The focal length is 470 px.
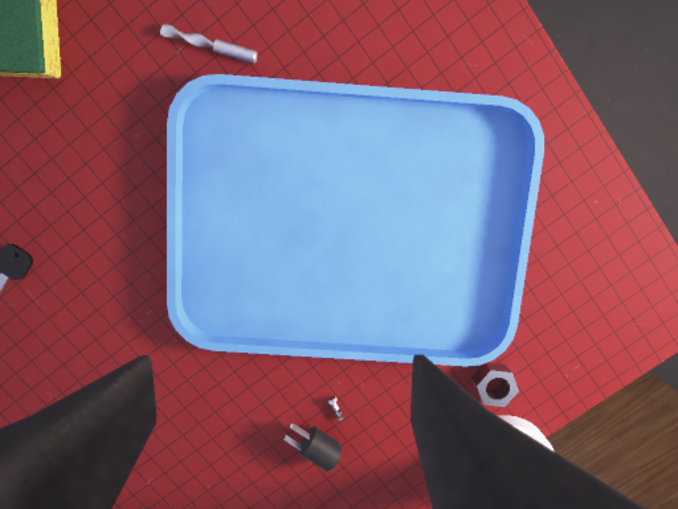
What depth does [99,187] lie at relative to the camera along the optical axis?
0.38 meters

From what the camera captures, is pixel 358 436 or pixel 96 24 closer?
pixel 96 24

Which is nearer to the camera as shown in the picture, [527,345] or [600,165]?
[600,165]

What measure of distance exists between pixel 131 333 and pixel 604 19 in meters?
1.22

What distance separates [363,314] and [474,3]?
260mm

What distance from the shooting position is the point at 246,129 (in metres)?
0.37

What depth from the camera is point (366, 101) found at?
36.6 cm

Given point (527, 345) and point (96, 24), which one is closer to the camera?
point (96, 24)

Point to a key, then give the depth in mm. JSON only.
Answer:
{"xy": [13, 264], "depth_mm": 387}

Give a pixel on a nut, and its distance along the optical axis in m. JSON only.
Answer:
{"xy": [501, 391], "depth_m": 0.411}

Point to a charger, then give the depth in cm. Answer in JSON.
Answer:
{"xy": [317, 447], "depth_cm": 39.8}

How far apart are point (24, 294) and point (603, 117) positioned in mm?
1222

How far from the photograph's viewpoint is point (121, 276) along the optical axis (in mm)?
394

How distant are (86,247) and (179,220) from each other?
85 millimetres

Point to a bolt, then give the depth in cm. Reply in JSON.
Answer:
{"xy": [335, 407], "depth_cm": 41.3}

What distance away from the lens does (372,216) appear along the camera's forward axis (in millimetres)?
384

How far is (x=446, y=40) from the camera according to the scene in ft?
1.18

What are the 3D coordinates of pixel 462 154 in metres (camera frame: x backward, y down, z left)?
(-0.375, -0.080, -0.099)

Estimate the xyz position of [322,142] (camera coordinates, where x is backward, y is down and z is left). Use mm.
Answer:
(-372, -89, 13)

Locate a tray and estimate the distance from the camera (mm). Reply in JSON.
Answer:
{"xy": [348, 219], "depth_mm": 384}

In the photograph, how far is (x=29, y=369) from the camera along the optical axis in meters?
0.41

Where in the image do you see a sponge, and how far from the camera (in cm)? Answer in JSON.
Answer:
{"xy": [29, 39], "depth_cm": 33.2}

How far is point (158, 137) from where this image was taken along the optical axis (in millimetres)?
372
